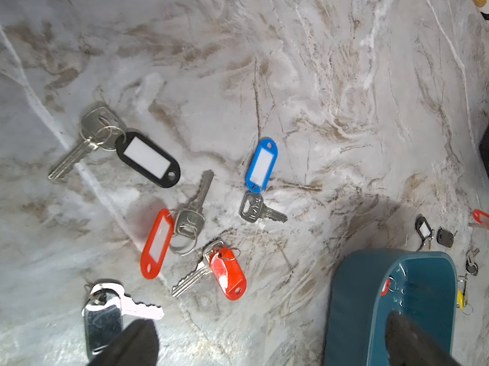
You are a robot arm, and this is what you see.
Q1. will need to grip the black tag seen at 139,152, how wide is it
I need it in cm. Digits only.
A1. 2.2

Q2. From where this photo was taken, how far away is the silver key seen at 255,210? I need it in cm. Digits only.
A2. 25.6

